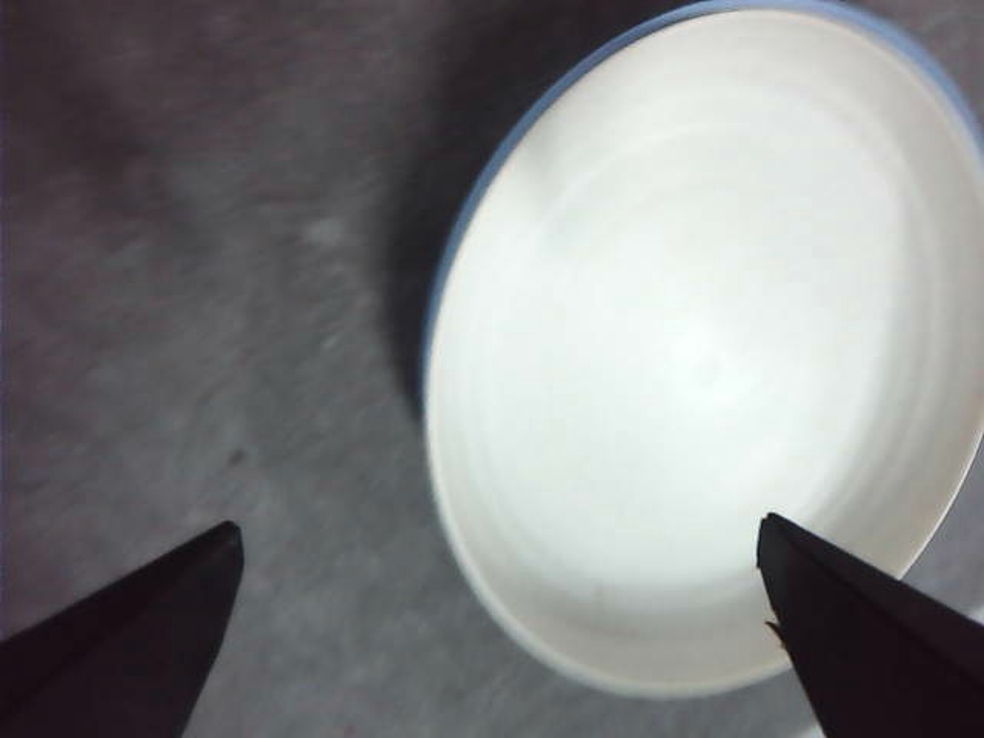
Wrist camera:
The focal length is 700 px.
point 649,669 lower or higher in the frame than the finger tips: lower
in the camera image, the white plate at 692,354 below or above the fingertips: above
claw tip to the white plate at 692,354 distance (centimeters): 12.4
